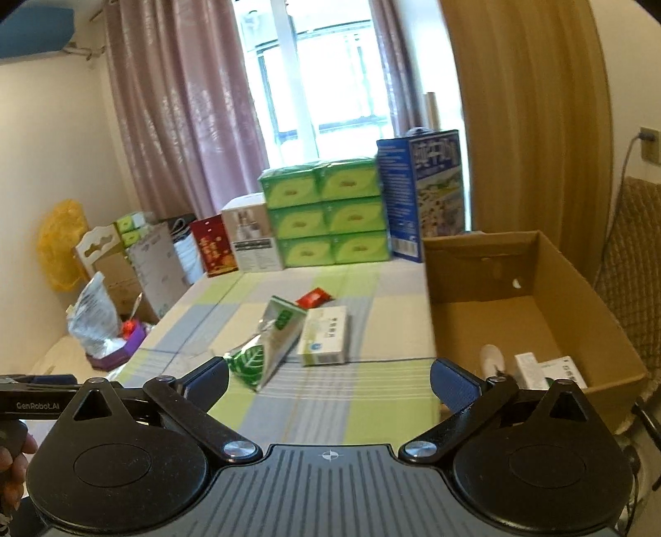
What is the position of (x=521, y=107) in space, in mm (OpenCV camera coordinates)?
(492, -456, 580)

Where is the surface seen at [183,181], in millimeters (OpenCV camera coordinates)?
(-895, -639, 1669)

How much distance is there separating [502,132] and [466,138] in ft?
0.339

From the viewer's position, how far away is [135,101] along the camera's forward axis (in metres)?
1.451

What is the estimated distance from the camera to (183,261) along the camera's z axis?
63.25 inches

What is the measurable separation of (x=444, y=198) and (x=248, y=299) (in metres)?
0.520

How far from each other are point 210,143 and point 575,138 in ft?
5.670

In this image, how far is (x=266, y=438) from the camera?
365mm

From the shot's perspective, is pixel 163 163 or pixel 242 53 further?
pixel 163 163

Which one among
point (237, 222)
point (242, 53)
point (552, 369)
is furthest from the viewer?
point (242, 53)

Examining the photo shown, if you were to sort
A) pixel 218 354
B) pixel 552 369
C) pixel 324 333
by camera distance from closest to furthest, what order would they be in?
pixel 552 369 → pixel 324 333 → pixel 218 354

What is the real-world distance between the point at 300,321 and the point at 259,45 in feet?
6.022

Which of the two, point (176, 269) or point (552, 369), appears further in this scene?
point (176, 269)

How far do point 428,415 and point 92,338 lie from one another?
130.0 centimetres

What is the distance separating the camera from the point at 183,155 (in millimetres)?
1571

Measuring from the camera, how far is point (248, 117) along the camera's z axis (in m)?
1.447

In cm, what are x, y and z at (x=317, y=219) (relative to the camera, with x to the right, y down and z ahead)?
(-2.7, -15.3, 69.9)

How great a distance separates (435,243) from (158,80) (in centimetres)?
191.0

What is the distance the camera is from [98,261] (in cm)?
113.6

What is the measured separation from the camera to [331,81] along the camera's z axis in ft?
4.958

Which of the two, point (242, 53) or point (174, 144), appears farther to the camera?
point (174, 144)

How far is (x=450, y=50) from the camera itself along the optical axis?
55.1cm

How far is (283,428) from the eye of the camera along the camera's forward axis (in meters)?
0.378
